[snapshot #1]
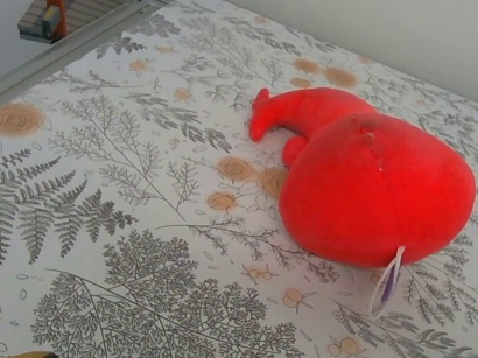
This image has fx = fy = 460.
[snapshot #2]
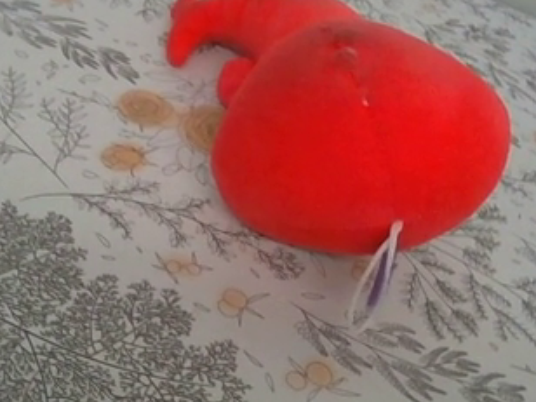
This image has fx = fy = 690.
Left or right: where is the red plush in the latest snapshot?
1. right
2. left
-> 1
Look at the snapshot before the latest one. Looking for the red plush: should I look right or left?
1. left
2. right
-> 2
